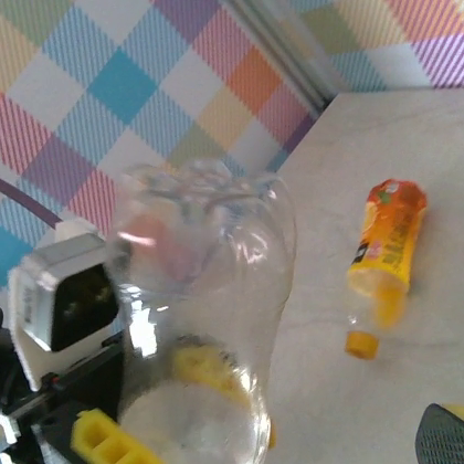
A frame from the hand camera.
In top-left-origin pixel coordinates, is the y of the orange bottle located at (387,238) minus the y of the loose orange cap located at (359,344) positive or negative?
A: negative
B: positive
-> A
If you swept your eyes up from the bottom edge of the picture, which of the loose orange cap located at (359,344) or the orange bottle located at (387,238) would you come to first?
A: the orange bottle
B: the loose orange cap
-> B
